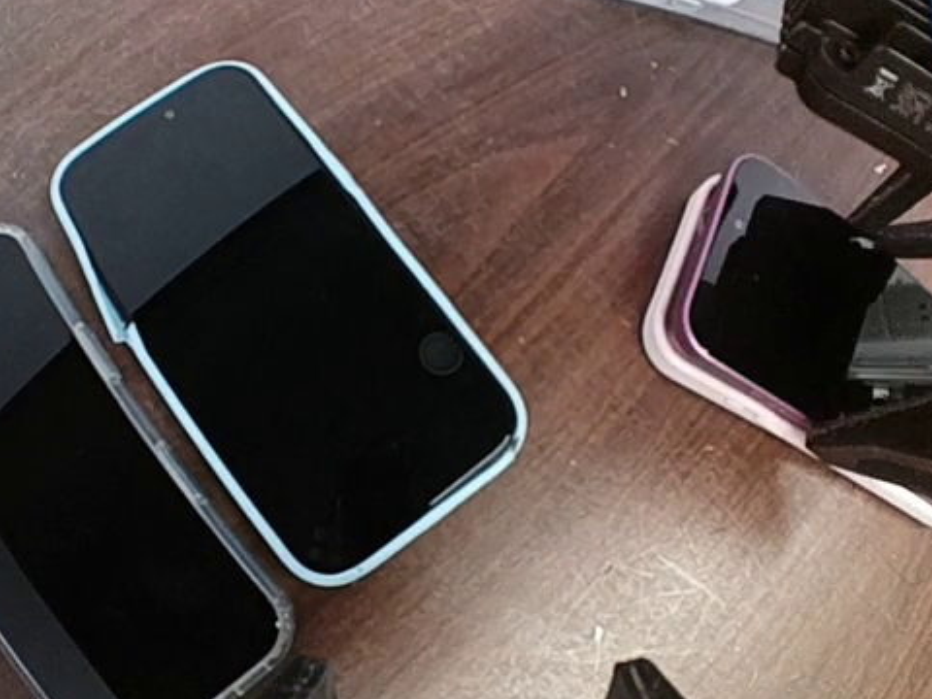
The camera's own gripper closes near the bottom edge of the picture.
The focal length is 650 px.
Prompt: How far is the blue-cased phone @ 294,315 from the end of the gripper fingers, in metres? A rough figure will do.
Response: Around 0.11 metres.

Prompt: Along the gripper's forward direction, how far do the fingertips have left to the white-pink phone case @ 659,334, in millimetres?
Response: Around 111 millimetres.

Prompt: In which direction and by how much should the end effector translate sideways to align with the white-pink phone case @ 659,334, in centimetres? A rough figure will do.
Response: 5 centimetres to the right.

